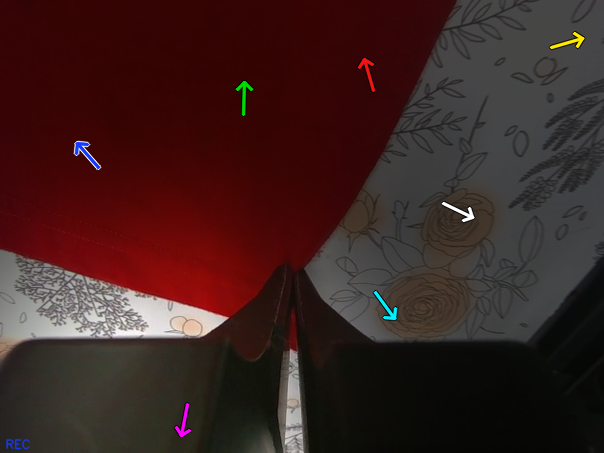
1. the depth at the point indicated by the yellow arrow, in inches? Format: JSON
{"result_in": 4.2}
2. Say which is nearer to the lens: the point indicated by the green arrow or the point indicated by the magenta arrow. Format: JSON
{"result": "point indicated by the magenta arrow"}
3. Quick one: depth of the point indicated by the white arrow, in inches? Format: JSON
{"result_in": 5.4}
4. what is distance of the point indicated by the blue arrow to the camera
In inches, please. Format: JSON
{"result_in": 5.0}
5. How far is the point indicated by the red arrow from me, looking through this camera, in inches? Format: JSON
{"result_in": 4.4}
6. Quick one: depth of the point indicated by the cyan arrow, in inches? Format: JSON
{"result_in": 6.4}
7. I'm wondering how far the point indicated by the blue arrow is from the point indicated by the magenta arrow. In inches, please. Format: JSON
{"result_in": 5.0}
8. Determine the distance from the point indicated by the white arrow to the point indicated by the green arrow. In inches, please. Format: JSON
{"result_in": 3.7}
